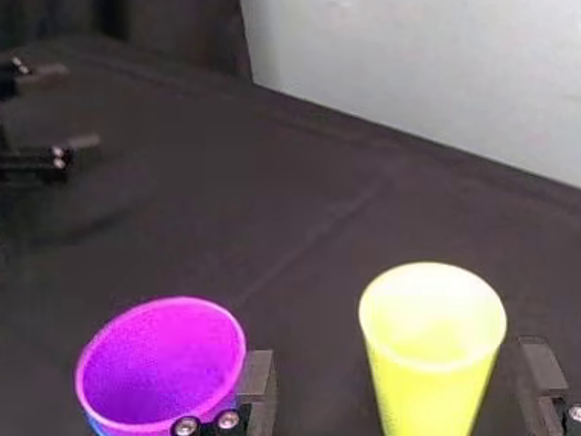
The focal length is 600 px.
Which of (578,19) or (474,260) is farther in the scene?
(578,19)

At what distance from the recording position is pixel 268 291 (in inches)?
15.90

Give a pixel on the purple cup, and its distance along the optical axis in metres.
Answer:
(162, 364), 0.279 metres

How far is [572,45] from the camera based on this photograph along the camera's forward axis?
0.659 m

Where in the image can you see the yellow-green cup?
(430, 358)

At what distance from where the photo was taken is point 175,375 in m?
0.284

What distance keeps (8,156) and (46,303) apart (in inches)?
3.89

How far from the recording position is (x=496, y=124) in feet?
2.587

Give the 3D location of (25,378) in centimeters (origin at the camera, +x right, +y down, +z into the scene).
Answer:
(-14.9, 9.1, 36.5)

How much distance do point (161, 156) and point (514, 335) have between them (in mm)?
351

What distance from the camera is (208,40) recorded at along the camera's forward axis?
93.7 centimetres

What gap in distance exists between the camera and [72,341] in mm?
385

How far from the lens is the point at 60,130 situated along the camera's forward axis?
2.043 ft

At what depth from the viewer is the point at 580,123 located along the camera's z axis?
699mm

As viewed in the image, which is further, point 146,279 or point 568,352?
point 146,279

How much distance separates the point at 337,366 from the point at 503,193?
21.2 cm

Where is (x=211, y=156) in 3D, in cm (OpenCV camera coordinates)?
(-7.0, -5.6, 55.5)

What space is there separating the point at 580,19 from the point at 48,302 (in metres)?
0.603

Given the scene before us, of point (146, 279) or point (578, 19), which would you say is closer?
point (146, 279)
